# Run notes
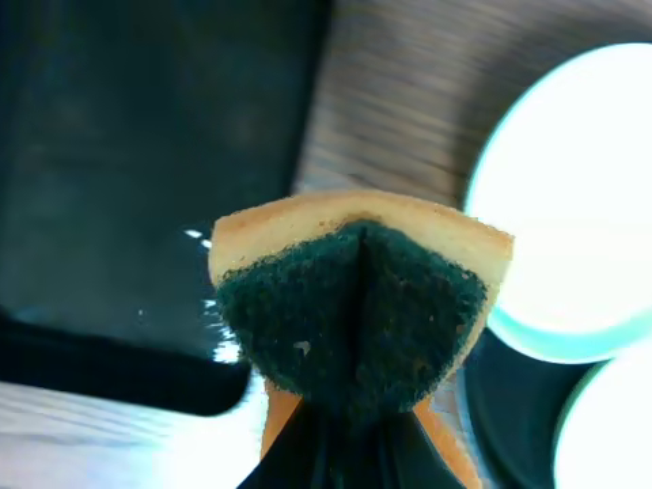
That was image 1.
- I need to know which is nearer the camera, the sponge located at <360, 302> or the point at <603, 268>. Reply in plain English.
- Should be the sponge located at <360, 302>.
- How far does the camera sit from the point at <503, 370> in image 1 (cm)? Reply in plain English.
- About 29 centimeters from the camera.
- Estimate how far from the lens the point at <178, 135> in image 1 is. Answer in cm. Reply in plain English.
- Maybe 27 centimeters.
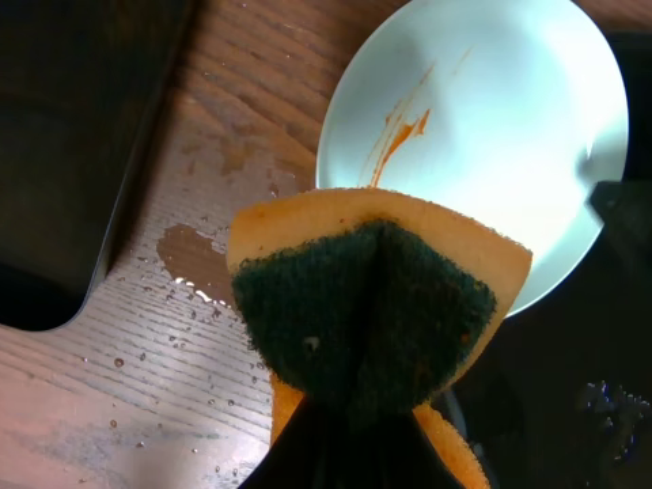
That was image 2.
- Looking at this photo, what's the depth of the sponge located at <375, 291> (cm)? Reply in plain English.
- 8 centimeters, roughly.
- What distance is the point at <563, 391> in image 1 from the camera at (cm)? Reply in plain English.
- About 30 centimeters.
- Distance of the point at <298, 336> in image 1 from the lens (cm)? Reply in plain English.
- Close to 7 centimeters.
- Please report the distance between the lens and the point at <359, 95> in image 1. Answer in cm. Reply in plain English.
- Somewhere near 26 centimeters.
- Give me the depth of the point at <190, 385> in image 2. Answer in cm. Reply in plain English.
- 28 centimeters or so.
